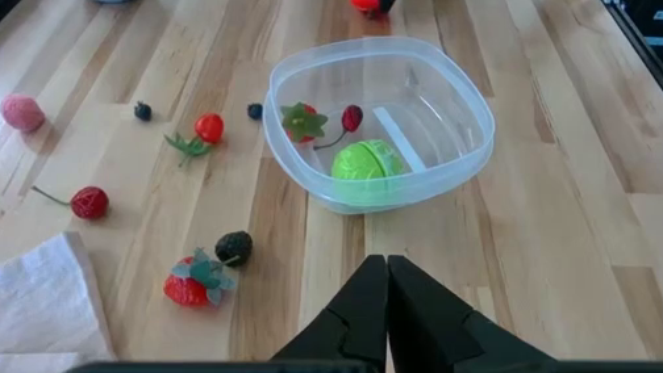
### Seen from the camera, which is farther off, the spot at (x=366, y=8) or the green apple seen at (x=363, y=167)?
The spot at (x=366, y=8).

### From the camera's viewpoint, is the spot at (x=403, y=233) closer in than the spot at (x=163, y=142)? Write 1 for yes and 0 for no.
1

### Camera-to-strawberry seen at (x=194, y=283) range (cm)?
27.7cm.

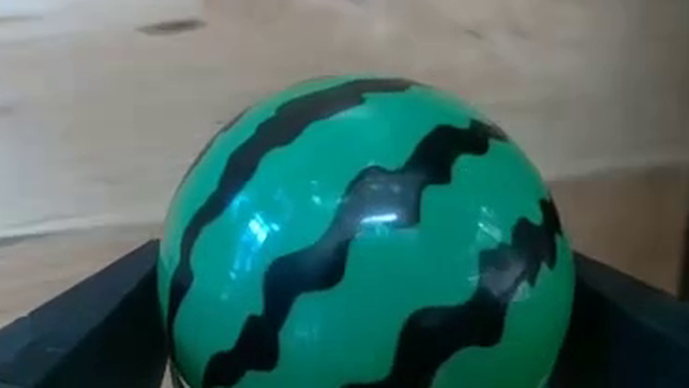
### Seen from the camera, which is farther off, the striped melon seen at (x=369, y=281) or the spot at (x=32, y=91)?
The spot at (x=32, y=91).

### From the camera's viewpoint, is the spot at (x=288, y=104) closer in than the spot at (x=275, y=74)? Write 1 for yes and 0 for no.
1

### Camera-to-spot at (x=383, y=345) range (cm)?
6.9cm.

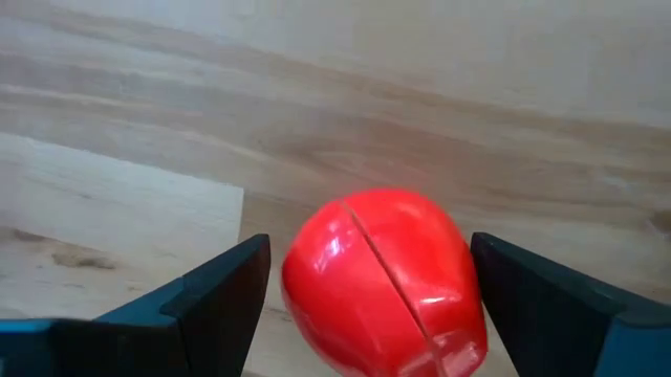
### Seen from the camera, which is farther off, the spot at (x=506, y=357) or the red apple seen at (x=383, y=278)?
The spot at (x=506, y=357).

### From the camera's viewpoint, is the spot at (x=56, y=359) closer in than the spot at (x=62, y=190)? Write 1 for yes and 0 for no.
1

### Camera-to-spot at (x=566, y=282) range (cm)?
7.1cm.

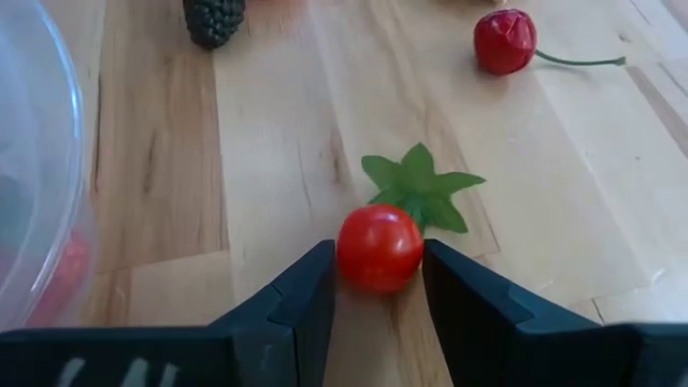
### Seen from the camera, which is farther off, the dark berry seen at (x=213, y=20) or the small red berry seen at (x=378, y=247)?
The dark berry.

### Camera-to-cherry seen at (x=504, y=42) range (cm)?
13.6cm.

